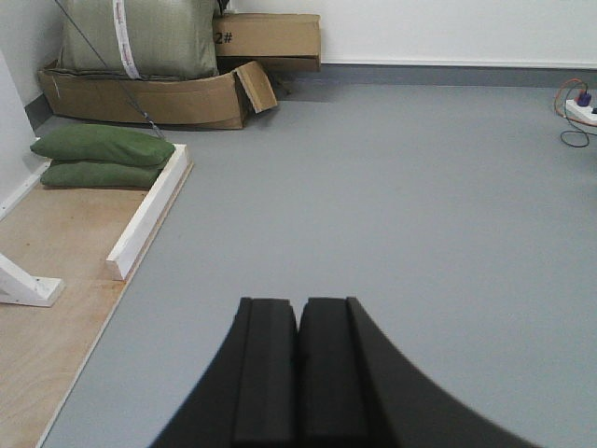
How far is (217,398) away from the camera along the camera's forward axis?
0.316ft

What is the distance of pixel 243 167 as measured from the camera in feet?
6.115

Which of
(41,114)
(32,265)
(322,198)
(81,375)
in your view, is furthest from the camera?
(41,114)

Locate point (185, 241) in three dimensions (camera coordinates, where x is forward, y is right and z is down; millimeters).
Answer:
(1509, -367, 103)

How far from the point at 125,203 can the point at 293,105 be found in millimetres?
1015

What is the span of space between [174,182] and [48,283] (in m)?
0.566

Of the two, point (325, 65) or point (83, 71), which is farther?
point (325, 65)

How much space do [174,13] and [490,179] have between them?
1.396 meters

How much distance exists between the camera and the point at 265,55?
213.0 cm

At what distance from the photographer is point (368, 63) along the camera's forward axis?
243.4 centimetres

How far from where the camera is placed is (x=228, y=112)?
2060 millimetres

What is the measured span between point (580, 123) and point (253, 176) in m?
1.494

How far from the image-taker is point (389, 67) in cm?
244.1

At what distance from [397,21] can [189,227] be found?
1509 mm

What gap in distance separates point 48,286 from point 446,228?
1.215 m

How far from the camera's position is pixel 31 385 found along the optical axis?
1.089m

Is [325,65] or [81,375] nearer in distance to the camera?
[81,375]

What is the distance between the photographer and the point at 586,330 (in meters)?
1.193

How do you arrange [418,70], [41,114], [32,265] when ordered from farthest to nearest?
[418,70]
[41,114]
[32,265]

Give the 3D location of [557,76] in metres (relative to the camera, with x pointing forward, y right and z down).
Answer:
(2.365, 1.317, -0.681)

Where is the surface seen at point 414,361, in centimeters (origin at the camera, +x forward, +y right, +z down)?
(113.8, 28.6, 37.2)

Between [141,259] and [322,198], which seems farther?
[322,198]

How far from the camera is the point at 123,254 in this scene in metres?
1.348
